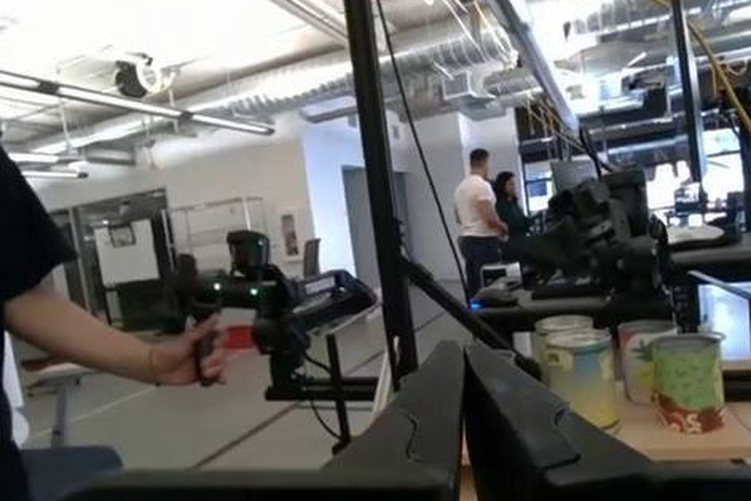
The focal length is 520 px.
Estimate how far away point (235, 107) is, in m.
5.290
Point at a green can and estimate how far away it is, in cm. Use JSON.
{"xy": [554, 324], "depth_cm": 60.3}
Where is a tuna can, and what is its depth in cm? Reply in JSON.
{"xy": [638, 331], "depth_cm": 60.1}
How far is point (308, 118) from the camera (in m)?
5.614
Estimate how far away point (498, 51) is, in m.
4.695
